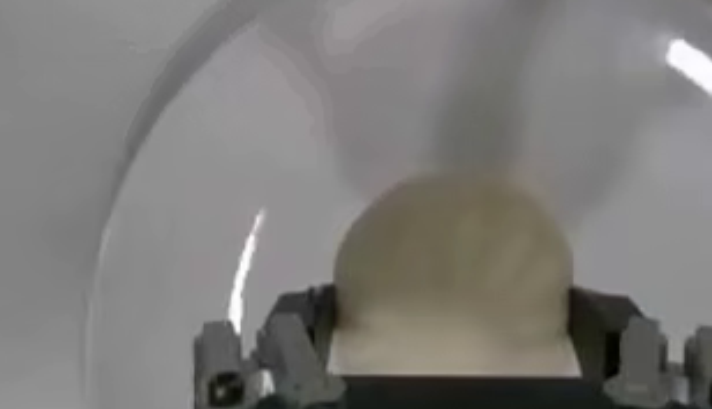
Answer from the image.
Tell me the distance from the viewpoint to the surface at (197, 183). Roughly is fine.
approx. 30 centimeters
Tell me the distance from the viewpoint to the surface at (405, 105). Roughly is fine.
approx. 31 centimeters
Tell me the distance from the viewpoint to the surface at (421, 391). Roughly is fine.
approx. 17 centimeters
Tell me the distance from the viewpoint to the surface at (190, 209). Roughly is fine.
approx. 30 centimeters
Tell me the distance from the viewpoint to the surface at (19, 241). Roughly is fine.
approx. 32 centimeters
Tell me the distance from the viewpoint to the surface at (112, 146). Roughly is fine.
approx. 31 centimeters
